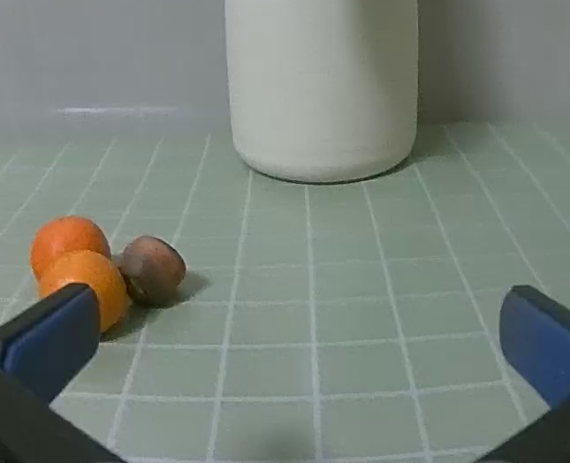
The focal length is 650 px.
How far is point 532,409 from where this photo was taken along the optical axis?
0.221m

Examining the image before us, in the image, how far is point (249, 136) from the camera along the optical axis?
418mm

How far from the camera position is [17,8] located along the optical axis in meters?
0.493

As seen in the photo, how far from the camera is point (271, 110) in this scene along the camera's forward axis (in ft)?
1.299

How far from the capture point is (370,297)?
0.297 meters

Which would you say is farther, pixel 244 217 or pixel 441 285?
pixel 244 217

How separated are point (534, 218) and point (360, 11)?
155mm

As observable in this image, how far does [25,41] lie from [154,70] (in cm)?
11.7

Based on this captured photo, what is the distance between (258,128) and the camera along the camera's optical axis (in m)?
0.409

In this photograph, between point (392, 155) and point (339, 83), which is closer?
point (339, 83)

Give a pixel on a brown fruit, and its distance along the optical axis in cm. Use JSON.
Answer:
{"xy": [155, 267], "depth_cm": 28.7}

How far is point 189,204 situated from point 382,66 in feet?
0.467

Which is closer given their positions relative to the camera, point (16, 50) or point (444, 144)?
point (444, 144)

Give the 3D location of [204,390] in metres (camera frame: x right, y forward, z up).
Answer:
(-0.030, 0.245, -0.061)

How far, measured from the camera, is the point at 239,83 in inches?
16.12

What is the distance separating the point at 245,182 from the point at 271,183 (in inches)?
0.67

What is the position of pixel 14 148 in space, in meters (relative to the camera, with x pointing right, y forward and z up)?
(-0.218, 0.497, 0.062)

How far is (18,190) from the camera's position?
1.370 ft
